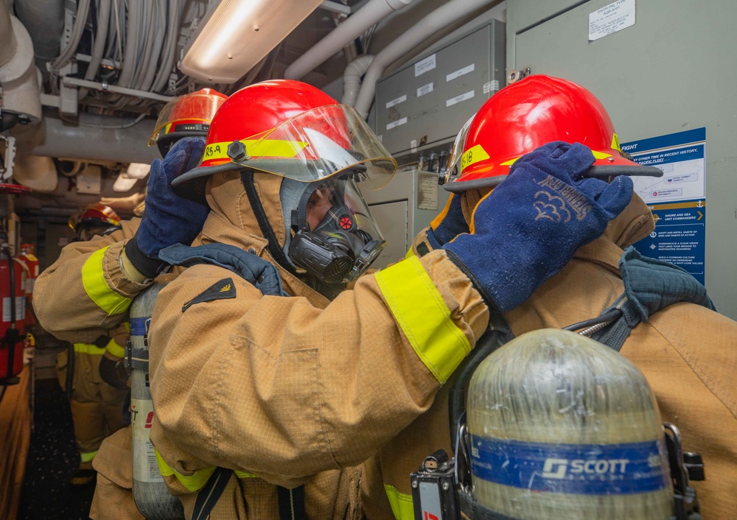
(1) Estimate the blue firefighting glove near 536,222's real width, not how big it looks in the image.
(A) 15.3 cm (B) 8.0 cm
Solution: (A)
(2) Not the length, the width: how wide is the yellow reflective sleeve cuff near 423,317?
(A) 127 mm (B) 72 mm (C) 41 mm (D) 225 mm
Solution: (B)
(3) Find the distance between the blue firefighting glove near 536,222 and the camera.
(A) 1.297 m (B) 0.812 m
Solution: (B)
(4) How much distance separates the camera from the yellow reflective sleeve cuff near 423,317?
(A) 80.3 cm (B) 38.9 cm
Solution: (A)
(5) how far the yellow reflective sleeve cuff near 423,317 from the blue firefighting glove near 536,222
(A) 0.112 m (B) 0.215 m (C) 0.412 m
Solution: (B)
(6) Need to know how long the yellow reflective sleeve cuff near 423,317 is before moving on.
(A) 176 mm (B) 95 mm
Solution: (A)
